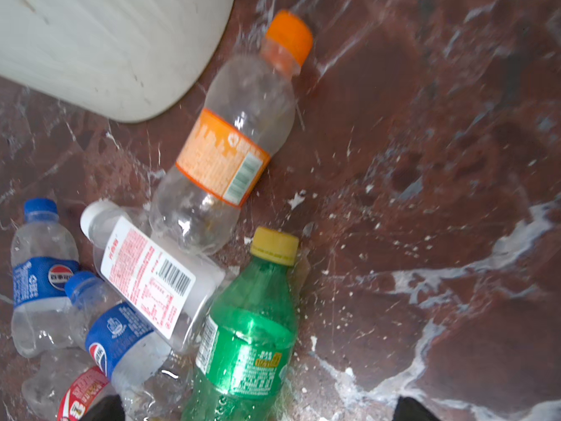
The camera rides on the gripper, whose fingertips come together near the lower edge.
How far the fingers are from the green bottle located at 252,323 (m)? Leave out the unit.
0.08
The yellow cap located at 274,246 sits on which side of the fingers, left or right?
right
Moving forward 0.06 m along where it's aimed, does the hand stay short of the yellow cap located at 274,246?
Yes
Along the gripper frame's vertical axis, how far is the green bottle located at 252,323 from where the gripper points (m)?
down: 0.03
